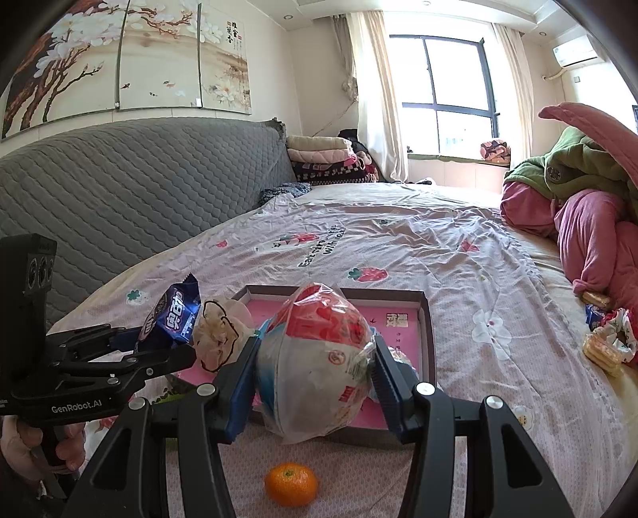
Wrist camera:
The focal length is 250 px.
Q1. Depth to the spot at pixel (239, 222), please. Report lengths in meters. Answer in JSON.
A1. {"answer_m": 0.90}

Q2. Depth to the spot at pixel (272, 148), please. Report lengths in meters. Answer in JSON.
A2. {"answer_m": 1.54}

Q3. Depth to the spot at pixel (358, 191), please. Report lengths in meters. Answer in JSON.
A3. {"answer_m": 1.35}

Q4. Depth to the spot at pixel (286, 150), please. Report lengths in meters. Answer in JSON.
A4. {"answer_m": 1.74}

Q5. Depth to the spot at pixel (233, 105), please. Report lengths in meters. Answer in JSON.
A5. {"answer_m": 1.37}

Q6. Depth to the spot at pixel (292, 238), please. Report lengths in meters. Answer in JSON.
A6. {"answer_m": 0.68}

